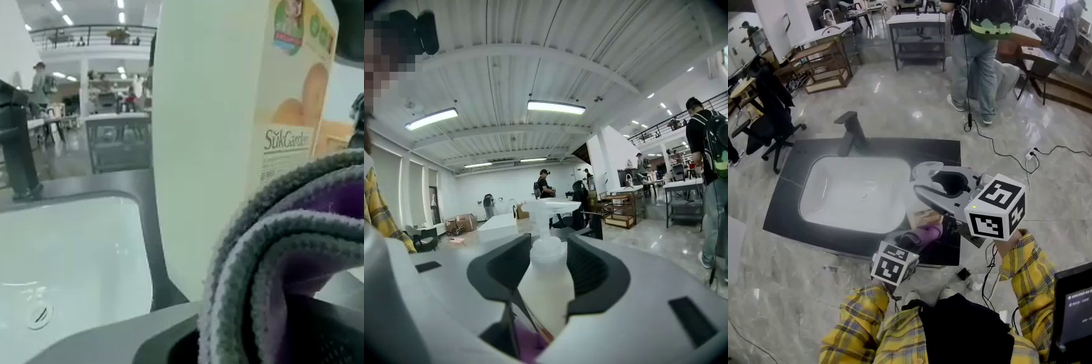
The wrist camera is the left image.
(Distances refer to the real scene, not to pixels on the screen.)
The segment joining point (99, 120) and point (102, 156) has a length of 2 feet.
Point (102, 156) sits 8 feet from the camera.
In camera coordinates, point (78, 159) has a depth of 8 feet.
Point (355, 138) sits 5 feet from the camera.
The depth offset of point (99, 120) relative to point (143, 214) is 6 feet.
